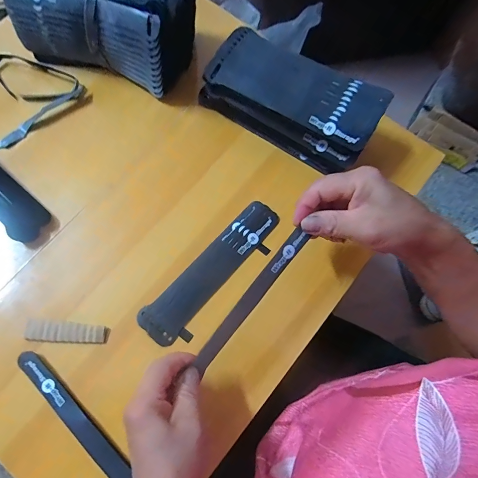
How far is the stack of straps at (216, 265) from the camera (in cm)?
37.3
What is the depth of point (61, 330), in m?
0.350
